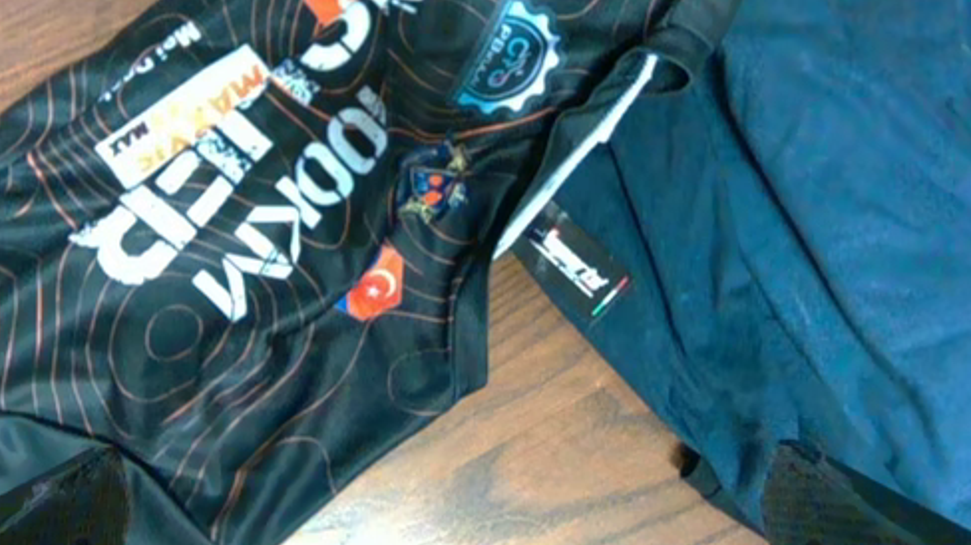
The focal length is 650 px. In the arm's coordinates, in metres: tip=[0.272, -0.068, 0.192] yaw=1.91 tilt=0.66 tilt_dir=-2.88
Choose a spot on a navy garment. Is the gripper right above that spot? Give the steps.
Navy garment: pixel (924, 168)
Spot straight below the gripper: (412, 439)
Error right in the picture ≈ 0.202 m
Error up in the picture ≈ 0.109 m
Picture right, in the arm's axes = (cos(yaw), sin(yaw)) = (cos(1.91), sin(1.91)) = (-0.333, 0.943)
Picture up, in the arm's axes = (-sin(yaw), cos(yaw)) = (-0.943, -0.333)
Move = error right × picture right + error up × picture up = 0.202 × (-0.333, 0.943) + 0.109 × (-0.943, -0.333) = (-0.170, 0.154) m
Target = tip + move = (0.272, -0.068) + (-0.170, 0.154) = (0.102, 0.086) m
Length of the move = √((-0.170)² + 0.154²) = 0.229 m
Lined up (within 0.02 m)? 0.229 ≥ 0.02, so no
